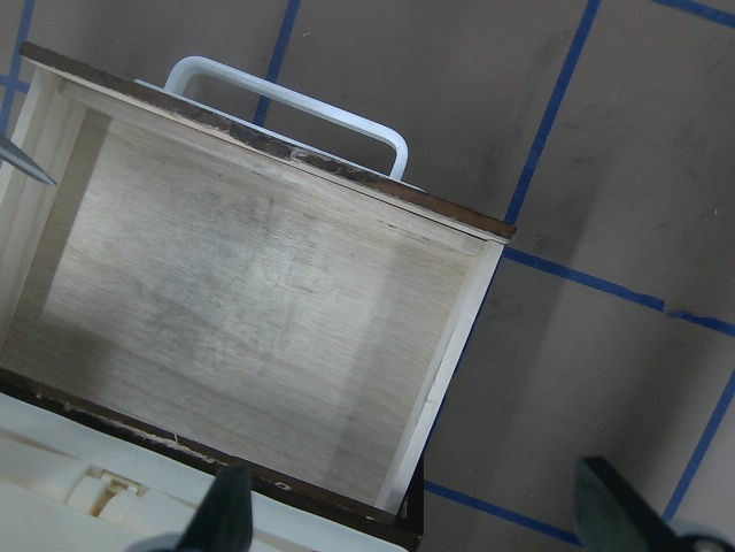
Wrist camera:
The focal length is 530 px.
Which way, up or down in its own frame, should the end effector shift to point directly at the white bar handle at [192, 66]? Move the gripper up.
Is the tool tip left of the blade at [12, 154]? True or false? false
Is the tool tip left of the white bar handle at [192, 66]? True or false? false
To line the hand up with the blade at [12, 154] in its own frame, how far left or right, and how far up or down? You'd move 0.201 m to the left and 0.111 m up.
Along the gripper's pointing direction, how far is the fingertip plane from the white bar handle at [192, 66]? That'd be 0.209 m.
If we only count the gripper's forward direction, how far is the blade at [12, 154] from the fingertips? Close to 0.130 m.
